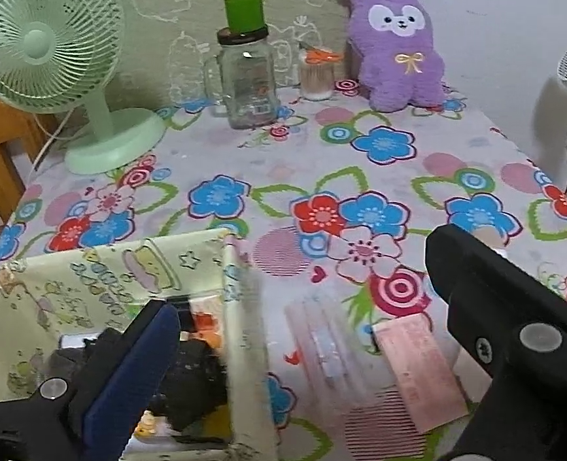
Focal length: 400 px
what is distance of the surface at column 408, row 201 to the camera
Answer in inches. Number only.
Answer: 16.0
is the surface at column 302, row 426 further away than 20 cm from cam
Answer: Yes
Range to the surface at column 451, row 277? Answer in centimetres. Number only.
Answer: 8.6
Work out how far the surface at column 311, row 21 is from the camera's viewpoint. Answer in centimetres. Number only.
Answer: 60.0
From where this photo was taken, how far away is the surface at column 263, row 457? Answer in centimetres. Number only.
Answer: 16.9
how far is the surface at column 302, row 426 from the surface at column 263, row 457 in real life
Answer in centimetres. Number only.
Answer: 9.1
